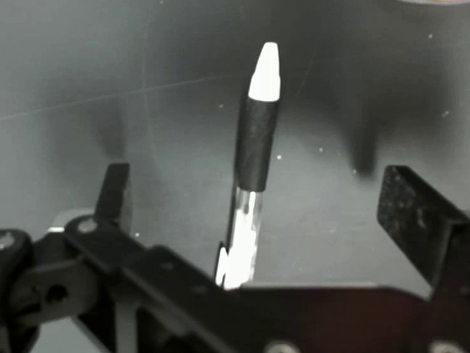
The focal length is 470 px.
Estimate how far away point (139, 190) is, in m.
0.184
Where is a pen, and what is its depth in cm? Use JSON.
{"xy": [257, 119], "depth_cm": 17.0}
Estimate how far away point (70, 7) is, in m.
0.164
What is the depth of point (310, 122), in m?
0.172
